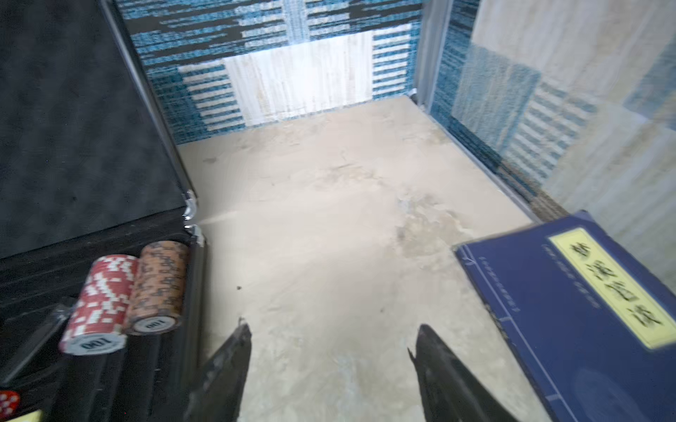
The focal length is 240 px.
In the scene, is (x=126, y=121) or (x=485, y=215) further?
(x=485, y=215)

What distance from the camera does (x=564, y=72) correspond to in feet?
0.785

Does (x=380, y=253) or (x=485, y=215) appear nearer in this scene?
(x=380, y=253)

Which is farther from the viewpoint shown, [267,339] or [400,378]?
[267,339]

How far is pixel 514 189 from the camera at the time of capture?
0.330 meters

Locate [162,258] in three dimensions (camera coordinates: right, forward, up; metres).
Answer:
(-0.156, 0.215, -0.041)

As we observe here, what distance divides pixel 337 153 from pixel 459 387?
1.109 feet

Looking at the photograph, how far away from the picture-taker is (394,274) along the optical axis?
240 mm

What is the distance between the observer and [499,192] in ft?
1.003

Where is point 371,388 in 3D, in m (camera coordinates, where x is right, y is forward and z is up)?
(0.029, 0.184, -0.129)

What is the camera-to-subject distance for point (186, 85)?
39.3cm

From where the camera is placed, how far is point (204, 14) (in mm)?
344

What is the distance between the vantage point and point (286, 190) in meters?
0.331

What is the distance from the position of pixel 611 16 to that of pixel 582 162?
116 millimetres

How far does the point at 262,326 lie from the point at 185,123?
38.3cm

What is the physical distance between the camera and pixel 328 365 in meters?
0.197

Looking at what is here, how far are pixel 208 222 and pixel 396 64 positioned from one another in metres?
0.422
